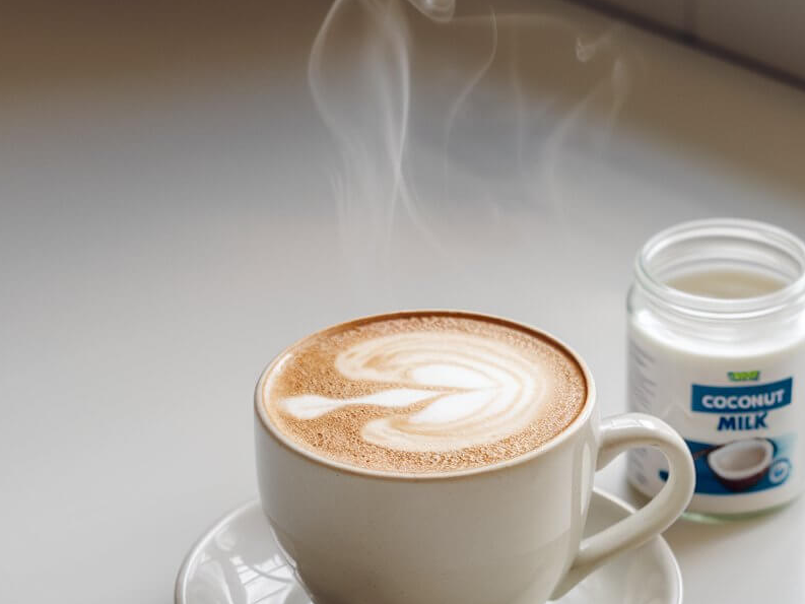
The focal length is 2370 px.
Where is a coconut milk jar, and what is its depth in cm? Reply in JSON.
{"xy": [727, 360], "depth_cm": 76.4}
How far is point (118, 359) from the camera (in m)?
0.902
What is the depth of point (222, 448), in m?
0.837
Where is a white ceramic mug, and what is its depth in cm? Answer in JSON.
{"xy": [455, 532], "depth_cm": 66.8}
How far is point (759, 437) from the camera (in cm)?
77.7
